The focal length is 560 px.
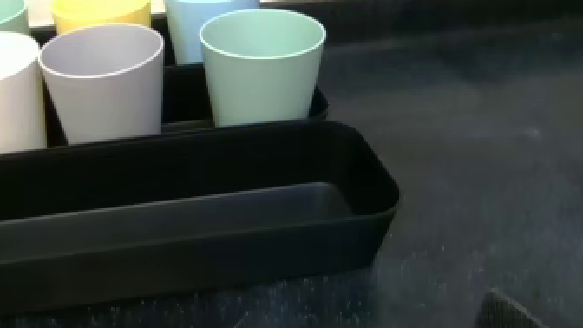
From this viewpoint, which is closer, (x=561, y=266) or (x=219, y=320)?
(x=219, y=320)

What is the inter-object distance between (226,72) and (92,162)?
94mm

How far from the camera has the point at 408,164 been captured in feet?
1.273

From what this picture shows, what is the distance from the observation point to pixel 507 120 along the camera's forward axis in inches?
17.24

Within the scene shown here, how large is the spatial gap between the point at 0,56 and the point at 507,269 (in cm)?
31.3

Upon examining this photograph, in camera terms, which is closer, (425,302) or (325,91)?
(425,302)

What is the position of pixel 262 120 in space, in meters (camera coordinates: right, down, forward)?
(-0.018, -0.026, 0.342)

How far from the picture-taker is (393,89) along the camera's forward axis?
471 millimetres

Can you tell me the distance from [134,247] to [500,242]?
198mm

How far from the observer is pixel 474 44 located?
548 mm

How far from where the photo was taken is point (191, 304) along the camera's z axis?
27.9 centimetres

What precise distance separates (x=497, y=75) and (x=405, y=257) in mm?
244

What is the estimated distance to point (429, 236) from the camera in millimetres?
332

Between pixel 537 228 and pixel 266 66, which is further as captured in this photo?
pixel 537 228

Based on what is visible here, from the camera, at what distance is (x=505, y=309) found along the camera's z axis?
0.299 ft

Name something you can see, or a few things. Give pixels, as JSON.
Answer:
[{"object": "empty tray", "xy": [153, 233]}]

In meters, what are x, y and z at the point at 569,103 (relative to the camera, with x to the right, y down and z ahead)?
(0.202, -0.046, 0.465)

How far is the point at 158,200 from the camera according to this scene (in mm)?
340
